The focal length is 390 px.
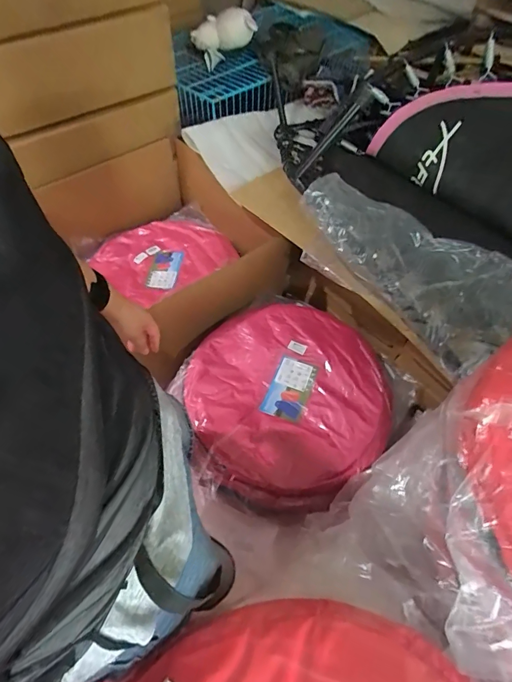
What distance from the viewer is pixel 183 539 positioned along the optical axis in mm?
356

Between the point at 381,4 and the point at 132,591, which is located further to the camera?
the point at 381,4

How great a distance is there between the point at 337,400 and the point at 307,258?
379mm

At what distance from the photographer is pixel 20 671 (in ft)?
0.768

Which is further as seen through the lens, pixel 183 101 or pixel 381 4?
pixel 381 4

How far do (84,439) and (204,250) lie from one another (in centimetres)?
126.3

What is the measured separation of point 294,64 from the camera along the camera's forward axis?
4.169 feet

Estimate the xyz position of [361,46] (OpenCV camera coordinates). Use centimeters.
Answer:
(35.8, -99.8, 133.4)

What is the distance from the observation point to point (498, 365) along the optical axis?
0.568 meters

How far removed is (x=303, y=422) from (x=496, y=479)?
0.585 metres

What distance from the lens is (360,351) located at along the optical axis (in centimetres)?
112.0

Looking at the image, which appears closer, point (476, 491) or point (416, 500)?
point (476, 491)

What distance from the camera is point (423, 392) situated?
1125 millimetres

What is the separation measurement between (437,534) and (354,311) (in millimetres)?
795

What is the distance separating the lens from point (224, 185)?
122.0 centimetres

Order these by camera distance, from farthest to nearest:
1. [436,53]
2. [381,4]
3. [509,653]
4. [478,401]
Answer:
1. [381,4]
2. [436,53]
3. [478,401]
4. [509,653]

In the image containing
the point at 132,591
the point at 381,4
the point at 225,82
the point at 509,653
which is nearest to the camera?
the point at 132,591

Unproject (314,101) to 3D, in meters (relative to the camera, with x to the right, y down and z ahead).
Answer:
(0.196, -0.809, 1.329)

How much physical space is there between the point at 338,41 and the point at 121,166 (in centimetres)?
92.9

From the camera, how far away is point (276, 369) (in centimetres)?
110.5

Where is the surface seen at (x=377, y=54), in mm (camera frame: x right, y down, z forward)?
(409, -965, 1327)

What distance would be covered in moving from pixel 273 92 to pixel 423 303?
0.950 m

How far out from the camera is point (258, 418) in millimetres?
1009
